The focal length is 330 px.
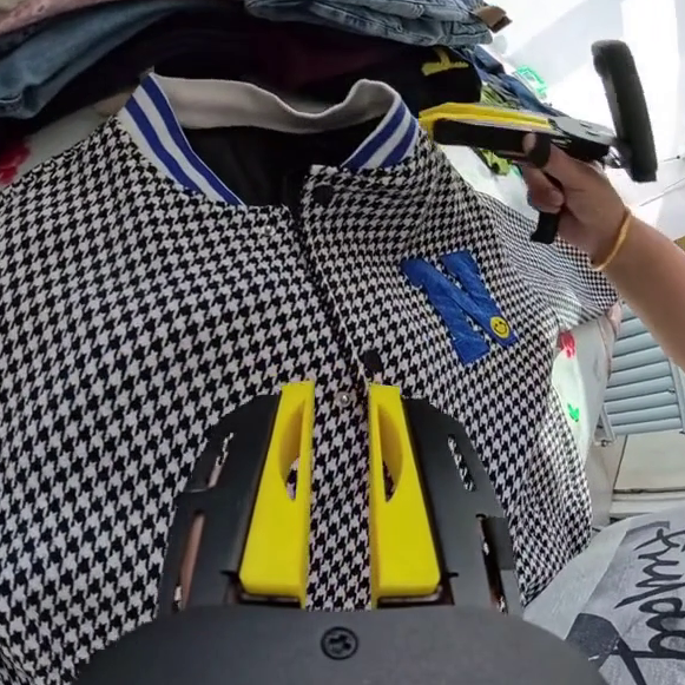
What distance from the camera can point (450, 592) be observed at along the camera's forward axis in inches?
2.08

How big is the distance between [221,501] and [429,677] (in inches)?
2.37

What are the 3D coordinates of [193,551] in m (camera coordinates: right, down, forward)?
(-0.034, 0.045, 0.060)

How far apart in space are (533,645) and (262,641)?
0.05 metres

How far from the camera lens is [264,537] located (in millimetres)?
65

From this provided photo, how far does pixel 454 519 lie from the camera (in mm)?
69

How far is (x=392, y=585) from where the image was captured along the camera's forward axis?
55 millimetres

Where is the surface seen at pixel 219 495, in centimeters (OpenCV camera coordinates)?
(-3.1, 3.7, 7.3)

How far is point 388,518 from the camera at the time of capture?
0.07 m

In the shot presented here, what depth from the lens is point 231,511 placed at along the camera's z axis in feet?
0.23

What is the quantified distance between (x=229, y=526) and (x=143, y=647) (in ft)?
0.11

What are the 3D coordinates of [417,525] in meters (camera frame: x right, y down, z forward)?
(0.018, 0.042, 0.068)

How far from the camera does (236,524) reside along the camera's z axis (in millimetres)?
67

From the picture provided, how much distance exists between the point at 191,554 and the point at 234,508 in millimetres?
15

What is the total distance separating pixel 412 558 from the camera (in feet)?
0.20

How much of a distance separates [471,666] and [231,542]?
55 millimetres

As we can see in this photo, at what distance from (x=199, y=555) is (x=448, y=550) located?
56 mm

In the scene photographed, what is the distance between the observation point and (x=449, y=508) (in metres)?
0.07
